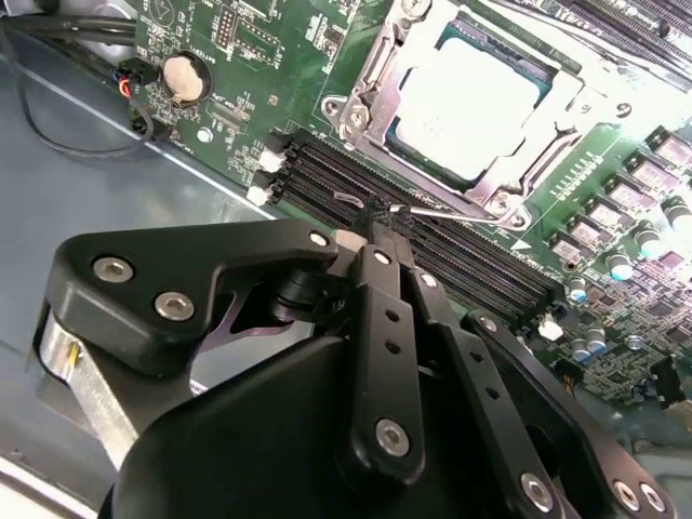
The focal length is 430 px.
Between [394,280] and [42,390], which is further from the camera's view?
[394,280]

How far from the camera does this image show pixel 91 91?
0.736ft

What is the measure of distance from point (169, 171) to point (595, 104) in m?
0.18

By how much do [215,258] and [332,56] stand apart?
11.8 centimetres

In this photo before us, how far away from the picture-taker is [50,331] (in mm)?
72

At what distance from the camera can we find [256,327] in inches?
4.10

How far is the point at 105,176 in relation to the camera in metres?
0.19

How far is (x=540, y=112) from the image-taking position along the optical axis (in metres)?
0.15

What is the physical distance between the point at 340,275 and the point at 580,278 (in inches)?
5.22

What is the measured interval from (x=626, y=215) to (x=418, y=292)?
10.6cm

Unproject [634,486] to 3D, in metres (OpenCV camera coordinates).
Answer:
(0.055, 0.043, 0.080)

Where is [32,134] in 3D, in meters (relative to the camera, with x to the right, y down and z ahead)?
(-0.140, -0.055, 0.190)

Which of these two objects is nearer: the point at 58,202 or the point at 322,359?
the point at 322,359

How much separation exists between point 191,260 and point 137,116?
0.17 meters

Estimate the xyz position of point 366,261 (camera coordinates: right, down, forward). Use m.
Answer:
(0.006, 0.001, 0.114)

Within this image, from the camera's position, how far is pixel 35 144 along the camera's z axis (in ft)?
0.62

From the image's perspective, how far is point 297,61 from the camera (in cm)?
17.6

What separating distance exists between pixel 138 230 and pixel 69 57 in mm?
211

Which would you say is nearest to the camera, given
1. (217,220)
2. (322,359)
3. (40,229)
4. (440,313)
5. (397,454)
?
(397,454)

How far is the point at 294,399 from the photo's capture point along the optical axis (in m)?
0.07

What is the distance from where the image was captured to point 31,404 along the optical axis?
12.2 cm

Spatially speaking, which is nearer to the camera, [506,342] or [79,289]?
[79,289]

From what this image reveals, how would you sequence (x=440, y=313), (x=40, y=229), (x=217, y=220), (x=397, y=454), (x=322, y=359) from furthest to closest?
(x=217, y=220), (x=40, y=229), (x=440, y=313), (x=322, y=359), (x=397, y=454)
